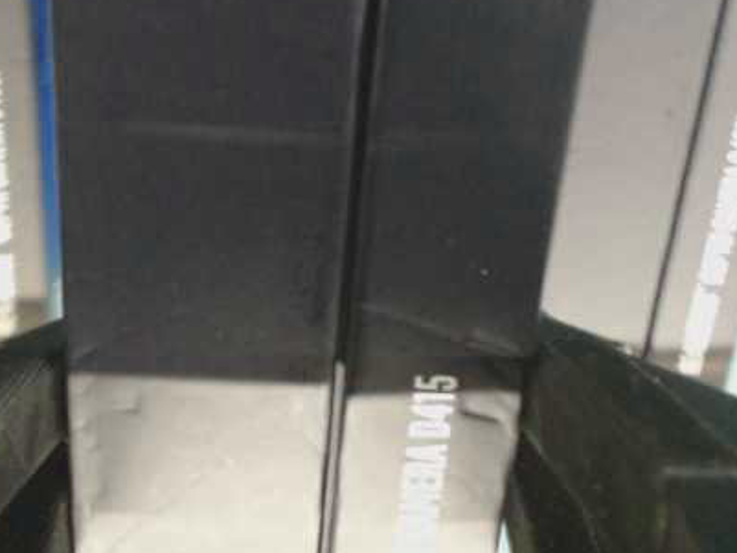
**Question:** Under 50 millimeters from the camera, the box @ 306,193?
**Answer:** no

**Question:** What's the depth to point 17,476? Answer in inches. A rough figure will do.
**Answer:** The camera is 5 inches from point 17,476.

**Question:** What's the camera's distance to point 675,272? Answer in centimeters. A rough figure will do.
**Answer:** Roughly 26 centimeters from the viewpoint.

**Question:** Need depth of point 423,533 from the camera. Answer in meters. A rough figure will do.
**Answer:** 0.14 meters from the camera.

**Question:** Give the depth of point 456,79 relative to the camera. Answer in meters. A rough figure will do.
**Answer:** 0.12 meters, roughly.

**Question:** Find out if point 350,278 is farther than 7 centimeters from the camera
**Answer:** yes

